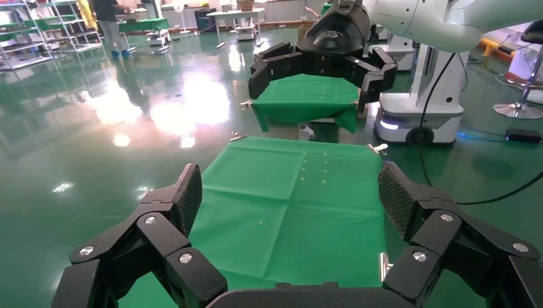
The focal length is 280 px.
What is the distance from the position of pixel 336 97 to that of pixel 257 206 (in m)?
0.927

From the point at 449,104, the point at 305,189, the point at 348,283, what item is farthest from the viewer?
the point at 449,104

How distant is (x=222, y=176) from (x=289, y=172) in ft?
0.708

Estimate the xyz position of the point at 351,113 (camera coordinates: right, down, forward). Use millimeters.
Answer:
(408, -224, 1438)

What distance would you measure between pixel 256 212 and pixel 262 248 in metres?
0.122

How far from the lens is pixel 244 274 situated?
61.3 cm

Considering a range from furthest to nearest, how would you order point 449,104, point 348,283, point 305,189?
point 449,104
point 305,189
point 348,283

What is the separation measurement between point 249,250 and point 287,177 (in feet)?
0.975

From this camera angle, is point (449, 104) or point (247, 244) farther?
point (449, 104)

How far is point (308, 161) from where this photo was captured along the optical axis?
3.171ft

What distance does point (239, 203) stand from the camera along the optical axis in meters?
0.796

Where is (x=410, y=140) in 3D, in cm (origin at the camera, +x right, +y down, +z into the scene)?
(101.2, -12.6, 203.7)

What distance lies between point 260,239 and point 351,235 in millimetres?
231

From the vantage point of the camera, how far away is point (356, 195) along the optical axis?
832 millimetres

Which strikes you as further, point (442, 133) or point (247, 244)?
point (442, 133)

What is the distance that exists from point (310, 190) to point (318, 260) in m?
0.243

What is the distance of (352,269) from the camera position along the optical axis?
24.77 inches

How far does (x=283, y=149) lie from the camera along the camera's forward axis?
1026mm

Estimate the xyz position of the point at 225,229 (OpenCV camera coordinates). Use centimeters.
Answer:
(-12.0, 18.5, 71.7)

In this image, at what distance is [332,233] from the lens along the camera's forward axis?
71.0 cm

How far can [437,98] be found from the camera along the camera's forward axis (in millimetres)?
1799

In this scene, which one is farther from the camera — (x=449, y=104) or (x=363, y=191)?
(x=449, y=104)

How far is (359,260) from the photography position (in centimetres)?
65.0
